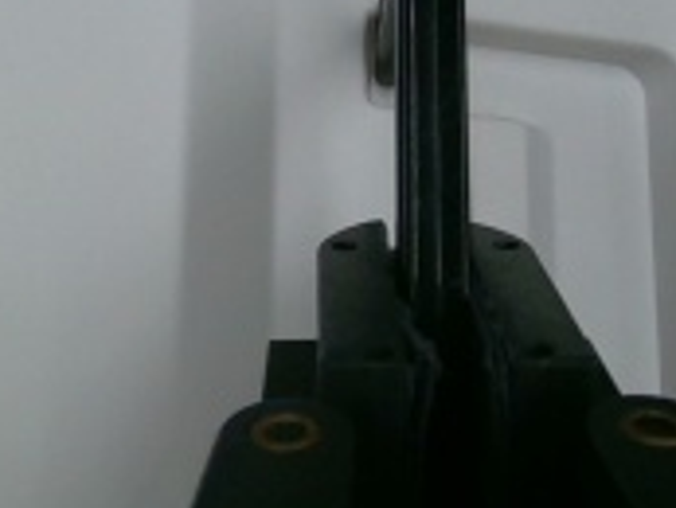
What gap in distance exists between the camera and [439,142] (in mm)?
96

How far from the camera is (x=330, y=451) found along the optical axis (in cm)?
6.9

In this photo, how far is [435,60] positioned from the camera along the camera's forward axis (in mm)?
97

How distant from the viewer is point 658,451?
6.9 centimetres

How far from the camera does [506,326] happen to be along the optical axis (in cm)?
8.4

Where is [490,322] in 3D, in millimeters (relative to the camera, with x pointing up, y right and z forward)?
(-7, 15, 86)

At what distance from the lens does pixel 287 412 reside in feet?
0.24

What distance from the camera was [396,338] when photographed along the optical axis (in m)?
0.09

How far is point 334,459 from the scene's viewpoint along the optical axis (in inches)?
2.70

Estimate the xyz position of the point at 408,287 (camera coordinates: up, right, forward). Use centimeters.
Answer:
(-0.4, 0.8, 9.7)

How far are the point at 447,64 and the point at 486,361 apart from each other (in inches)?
1.39

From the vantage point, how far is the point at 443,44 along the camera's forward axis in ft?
0.32

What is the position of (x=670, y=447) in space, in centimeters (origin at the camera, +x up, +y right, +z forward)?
(-1.6, 2.7, 6.9)
